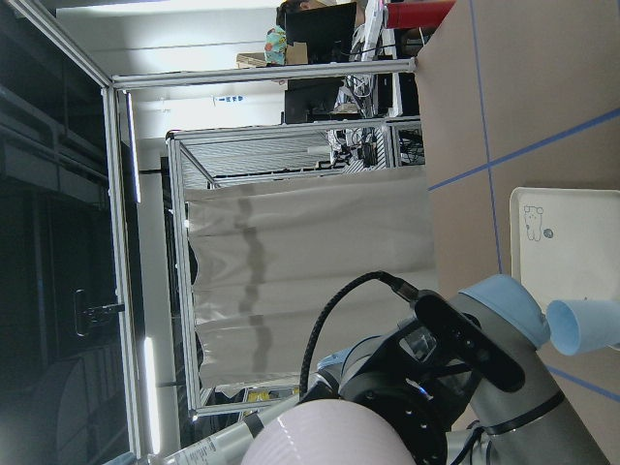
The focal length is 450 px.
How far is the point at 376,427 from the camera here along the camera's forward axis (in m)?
0.247

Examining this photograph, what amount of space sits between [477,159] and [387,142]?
1015 mm

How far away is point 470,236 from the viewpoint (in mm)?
1099

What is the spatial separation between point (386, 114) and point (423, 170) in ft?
1.167

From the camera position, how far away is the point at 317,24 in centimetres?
205.0

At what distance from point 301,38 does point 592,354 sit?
184.8cm

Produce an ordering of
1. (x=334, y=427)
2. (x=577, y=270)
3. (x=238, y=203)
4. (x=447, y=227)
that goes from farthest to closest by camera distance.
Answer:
(x=238, y=203) > (x=447, y=227) > (x=577, y=270) > (x=334, y=427)

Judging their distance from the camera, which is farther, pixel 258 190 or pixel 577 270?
pixel 258 190

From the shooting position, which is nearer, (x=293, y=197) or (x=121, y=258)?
(x=121, y=258)

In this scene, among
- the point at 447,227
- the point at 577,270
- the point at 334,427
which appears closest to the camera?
the point at 334,427

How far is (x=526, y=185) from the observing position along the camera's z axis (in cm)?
83.1

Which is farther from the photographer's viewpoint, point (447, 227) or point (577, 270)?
point (447, 227)

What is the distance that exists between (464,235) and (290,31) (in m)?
1.396

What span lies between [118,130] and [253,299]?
898 millimetres

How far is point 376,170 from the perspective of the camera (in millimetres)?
1947

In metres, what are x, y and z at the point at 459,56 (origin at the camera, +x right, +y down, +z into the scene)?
(0.352, -0.414, 1.062)

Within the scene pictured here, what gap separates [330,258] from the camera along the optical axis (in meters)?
1.937

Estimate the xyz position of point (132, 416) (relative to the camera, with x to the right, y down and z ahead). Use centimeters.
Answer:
(-51.5, 53.3, 128.8)

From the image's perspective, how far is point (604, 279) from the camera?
25.43 inches

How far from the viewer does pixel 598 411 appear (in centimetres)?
68.5

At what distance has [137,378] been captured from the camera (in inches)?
51.64

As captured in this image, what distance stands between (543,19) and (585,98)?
0.174 metres

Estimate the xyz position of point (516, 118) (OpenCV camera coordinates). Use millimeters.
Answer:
(387, -212, 844)
